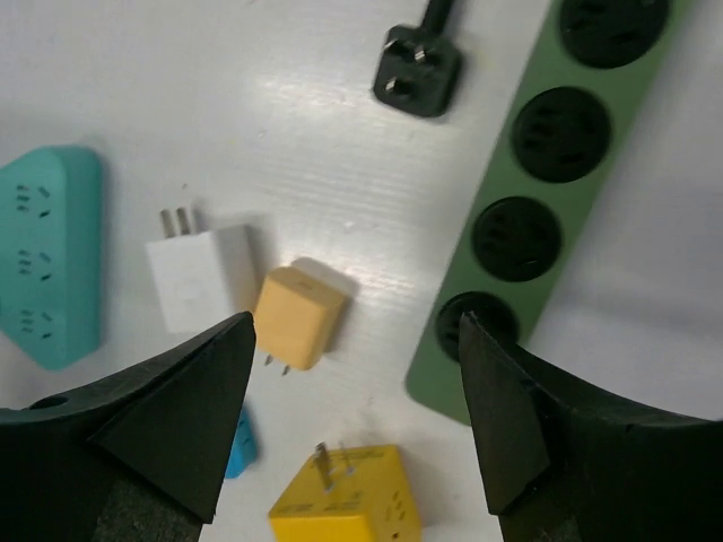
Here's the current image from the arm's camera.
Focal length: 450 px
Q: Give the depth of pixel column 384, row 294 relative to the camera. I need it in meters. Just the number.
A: 0.244
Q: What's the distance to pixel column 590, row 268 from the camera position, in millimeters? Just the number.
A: 208
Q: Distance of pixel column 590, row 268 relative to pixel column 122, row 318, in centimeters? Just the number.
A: 30.0
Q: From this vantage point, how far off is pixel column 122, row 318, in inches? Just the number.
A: 12.3
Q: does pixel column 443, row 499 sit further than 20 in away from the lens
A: No.
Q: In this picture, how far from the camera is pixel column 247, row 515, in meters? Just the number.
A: 0.315
